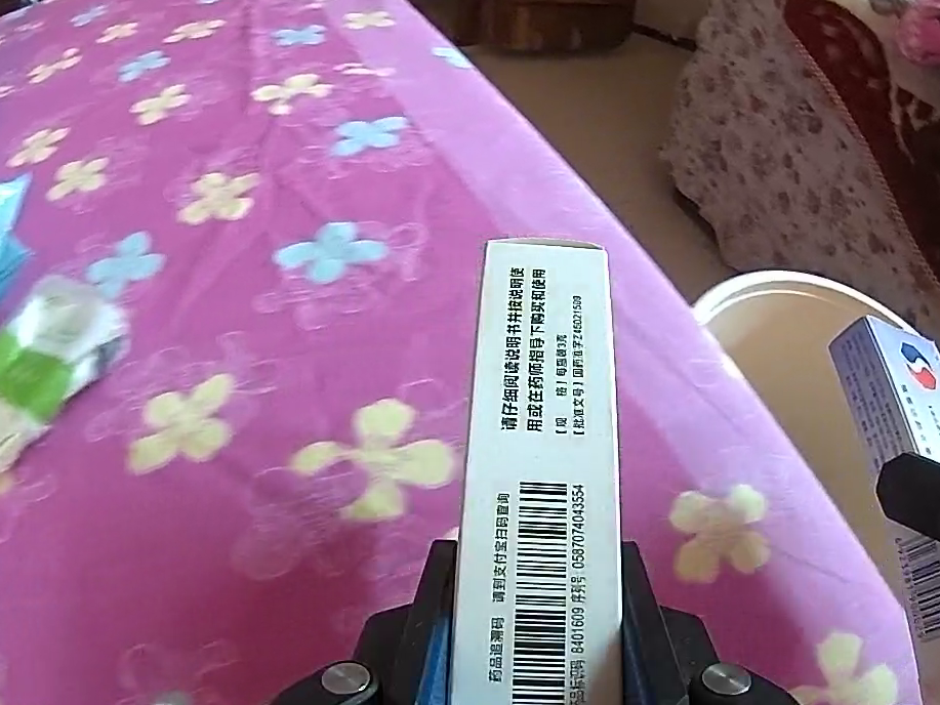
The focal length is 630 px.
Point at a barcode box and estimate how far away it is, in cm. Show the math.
Pixel: (542, 481)
Opposite edges: (462, 499), (622, 505)
Size in the image = sqrt((622 - 462)**2 + (505 - 499)**2) = 160 px
Actual size ~ 2.7 cm
Distance = focal length * actual size / size in the image = 630 * 2.7 / 160 = 10.6 cm
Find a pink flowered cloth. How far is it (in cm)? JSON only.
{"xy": [212, 172], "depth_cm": 26.5}
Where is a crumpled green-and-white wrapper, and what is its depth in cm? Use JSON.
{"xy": [28, 378], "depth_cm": 16.8}
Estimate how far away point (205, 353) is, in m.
0.210
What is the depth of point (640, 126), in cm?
117.9
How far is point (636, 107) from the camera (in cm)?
122.4
